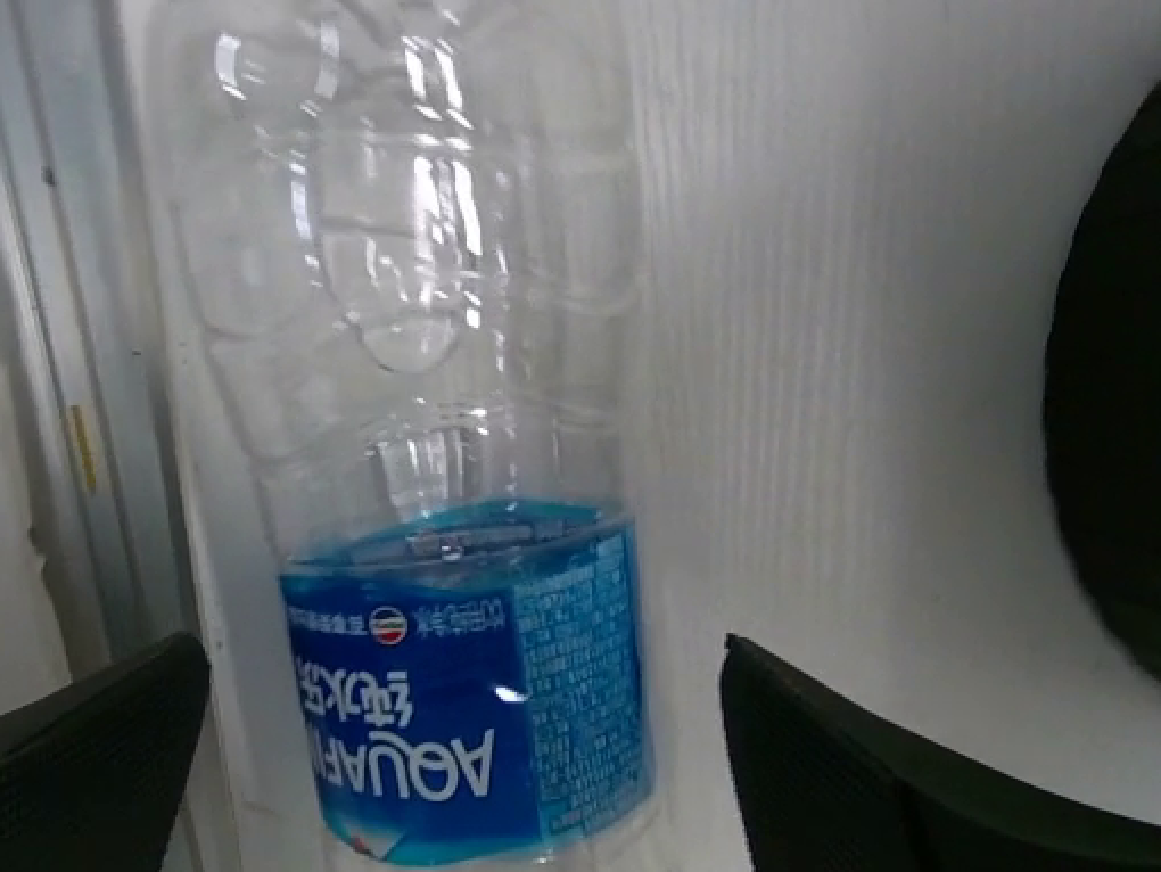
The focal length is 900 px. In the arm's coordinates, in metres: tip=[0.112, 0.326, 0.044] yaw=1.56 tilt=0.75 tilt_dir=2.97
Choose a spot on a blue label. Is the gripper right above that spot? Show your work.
Blue label: at (463, 729)
Where the gripper would land: (459, 659)
Gap right in the image ≈ -0.003 m
Gap up in the image ≈ -0.001 m
Image right, in the arm's axes = (cos(yaw), sin(yaw)) = (cos(1.56), sin(1.56)) = (0.011, 1.000)
Image up, in the arm's axes = (-sin(yaw), cos(yaw)) = (-1.000, 0.011)
Move = gap right · image right + gap up · image up = -0.003 · (0.011, 1.000) + (-0.001) · (-1.000, 0.011) = (0.001, -0.003) m
New position = tip + move = (0.112, 0.326) + (0.001, -0.003) = (0.113, 0.323) m
Length of the move = √(0.001² + (-0.003)²) = 0.003 m
Lined up (within 0.02 m)? 0.003 < 0.02, so yes
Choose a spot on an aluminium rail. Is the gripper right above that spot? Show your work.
Aluminium rail: at (67, 456)
Where the gripper would land: (459, 659)
Gap right in the image ≈ -0.069 m
Gap up in the image ≈ 0.033 m
Image right, in the arm's axes = (cos(yaw), sin(yaw)) = (cos(1.56), sin(1.56)) = (0.011, 1.000)
Image up, in the arm's axes = (-sin(yaw), cos(yaw)) = (-1.000, 0.011)
Move = gap right · image right + gap up · image up = -0.069 · (0.011, 1.000) + 0.033 · (-1.000, 0.011) = (-0.034, -0.069) m
New position = tip + move = (0.112, 0.326) + (-0.034, -0.069) = (0.078, 0.257) m
Length of the move = √((-0.034)² + (-0.069)²) = 0.077 m
Lined up (within 0.02 m)? 0.077 ≥ 0.02, so no
